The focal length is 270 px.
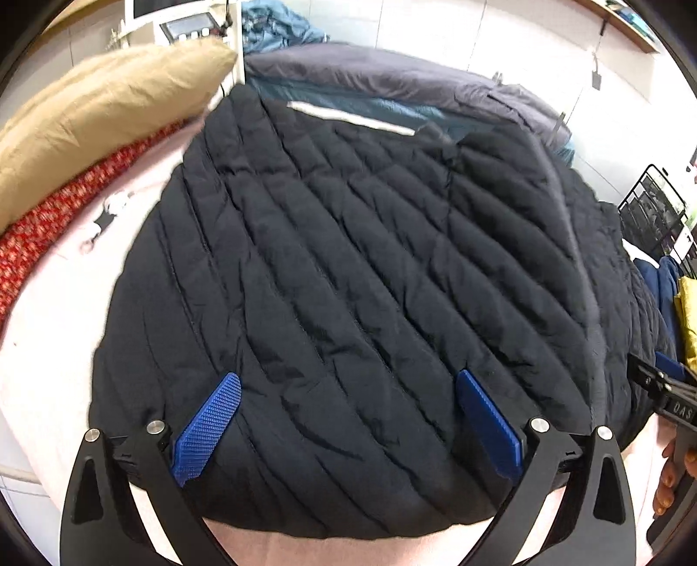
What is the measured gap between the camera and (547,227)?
98 millimetres

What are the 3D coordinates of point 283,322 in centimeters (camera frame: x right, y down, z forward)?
(-2.6, 1.3, 11.5)

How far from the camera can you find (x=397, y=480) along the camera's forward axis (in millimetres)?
84

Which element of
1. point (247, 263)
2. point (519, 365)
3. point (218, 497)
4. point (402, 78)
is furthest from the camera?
point (402, 78)

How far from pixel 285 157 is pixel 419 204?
9.0 cm

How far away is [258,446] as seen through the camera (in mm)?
89

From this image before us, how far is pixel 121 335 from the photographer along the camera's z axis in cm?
10.2

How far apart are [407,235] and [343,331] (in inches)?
2.30

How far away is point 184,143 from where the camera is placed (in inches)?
12.27

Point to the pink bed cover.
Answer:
(57, 348)

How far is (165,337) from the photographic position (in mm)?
108

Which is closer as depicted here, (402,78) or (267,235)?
(267,235)

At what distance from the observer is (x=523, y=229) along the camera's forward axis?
106 millimetres

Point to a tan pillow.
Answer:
(100, 109)

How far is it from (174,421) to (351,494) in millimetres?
69

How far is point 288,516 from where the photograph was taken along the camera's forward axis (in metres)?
0.074

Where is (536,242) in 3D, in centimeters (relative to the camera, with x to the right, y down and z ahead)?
(9.3, -2.5, 10.1)

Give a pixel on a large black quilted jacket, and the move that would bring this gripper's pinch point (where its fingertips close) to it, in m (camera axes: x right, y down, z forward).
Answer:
(357, 278), offset (0.007, -0.042, -0.009)

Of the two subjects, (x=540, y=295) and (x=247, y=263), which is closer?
(x=540, y=295)

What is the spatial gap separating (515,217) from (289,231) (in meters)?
0.117
